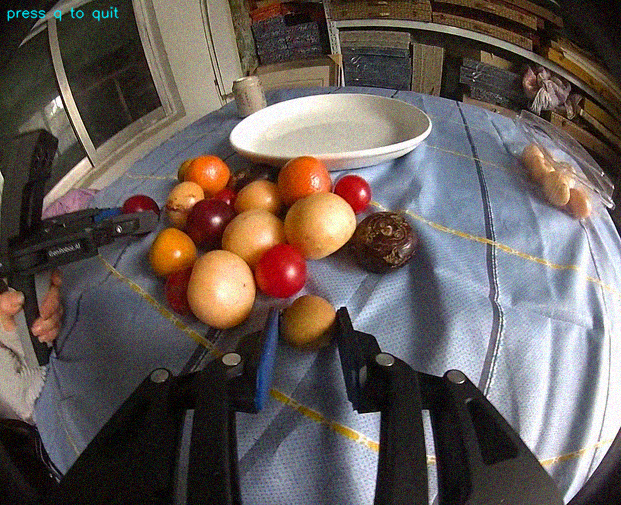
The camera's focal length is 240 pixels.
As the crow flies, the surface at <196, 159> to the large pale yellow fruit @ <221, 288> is 0.159 meters.
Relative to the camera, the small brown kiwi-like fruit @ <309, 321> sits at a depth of 0.110 meters.
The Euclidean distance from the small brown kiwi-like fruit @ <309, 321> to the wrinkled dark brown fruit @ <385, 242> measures 0.068 meters.
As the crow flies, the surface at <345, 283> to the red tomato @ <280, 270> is 0.042 meters.
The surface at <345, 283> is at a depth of 0.147 meters.
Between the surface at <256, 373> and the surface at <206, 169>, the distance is 0.199 meters.
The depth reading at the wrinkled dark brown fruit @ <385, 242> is 0.139 meters.
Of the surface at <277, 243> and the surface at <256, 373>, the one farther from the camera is the surface at <277, 243>.
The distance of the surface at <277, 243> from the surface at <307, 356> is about 0.068 meters.
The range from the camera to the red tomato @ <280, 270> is 0.133 meters.
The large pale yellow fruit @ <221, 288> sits 0.119 meters from the camera.
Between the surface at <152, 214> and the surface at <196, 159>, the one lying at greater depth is the surface at <196, 159>.
